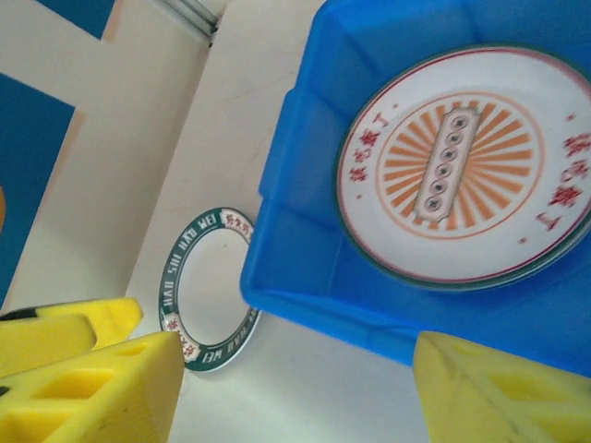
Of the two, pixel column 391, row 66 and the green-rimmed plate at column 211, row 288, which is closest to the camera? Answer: pixel column 391, row 66
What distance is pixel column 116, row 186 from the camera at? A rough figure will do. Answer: 58 centimetres
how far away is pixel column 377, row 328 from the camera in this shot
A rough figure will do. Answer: 19 centimetres
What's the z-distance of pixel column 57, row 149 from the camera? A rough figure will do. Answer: 51 centimetres
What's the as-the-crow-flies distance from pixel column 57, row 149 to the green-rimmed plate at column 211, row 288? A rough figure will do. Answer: 31 centimetres
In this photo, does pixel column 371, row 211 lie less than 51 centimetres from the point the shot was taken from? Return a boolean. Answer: true
